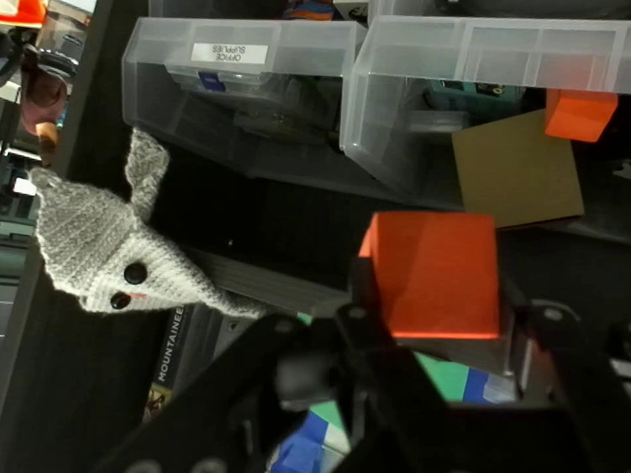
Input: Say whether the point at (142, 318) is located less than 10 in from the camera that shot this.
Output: nope
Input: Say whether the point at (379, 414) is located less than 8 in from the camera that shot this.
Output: yep
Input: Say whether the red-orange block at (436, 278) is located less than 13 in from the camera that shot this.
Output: yep
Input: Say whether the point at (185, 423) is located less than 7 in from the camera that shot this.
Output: yep
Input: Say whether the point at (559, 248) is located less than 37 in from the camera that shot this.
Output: yep
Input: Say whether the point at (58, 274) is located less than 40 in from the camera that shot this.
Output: yep
